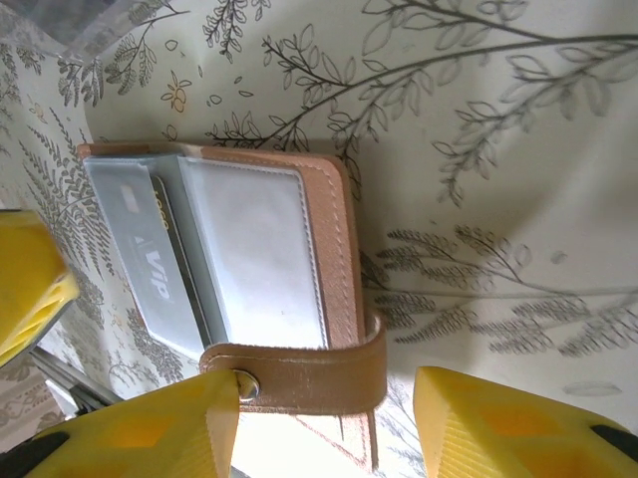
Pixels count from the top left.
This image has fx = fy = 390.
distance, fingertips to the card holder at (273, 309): 4 centimeters
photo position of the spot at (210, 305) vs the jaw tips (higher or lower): higher
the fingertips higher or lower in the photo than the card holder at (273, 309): lower
